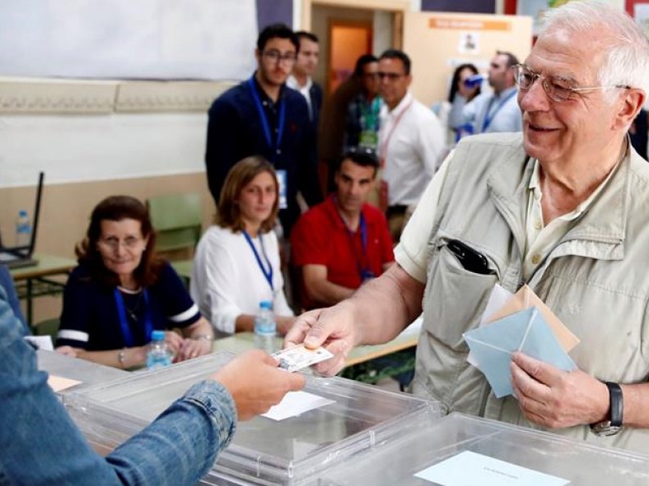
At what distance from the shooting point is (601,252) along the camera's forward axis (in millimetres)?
1788

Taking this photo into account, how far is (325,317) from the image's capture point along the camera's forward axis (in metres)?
1.93

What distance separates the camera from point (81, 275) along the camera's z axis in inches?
139

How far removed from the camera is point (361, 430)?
1.54 metres

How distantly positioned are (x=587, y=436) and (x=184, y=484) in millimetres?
930

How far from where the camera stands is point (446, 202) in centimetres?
204

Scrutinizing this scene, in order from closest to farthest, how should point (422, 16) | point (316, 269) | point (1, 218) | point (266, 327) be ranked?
point (266, 327)
point (316, 269)
point (1, 218)
point (422, 16)

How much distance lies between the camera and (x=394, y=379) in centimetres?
461

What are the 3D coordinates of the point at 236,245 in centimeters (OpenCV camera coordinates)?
(-39, 1, 425)

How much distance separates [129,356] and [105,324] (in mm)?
176

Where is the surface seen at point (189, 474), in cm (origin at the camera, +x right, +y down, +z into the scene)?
(-17, 29, 121)

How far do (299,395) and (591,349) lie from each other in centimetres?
56

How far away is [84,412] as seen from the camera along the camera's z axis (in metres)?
1.64

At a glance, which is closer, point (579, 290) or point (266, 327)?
point (579, 290)

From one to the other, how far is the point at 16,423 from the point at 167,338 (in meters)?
2.45

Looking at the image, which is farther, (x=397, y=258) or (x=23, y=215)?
(x=23, y=215)

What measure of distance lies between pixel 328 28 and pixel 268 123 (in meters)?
5.04

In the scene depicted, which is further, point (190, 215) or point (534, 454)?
point (190, 215)

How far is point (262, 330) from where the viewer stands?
372cm

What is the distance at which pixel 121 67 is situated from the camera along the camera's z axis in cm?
625

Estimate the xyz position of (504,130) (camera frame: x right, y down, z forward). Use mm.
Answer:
(1342, -842, 7049)

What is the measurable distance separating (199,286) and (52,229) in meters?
1.93

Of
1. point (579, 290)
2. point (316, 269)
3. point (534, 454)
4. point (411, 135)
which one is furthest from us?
point (411, 135)
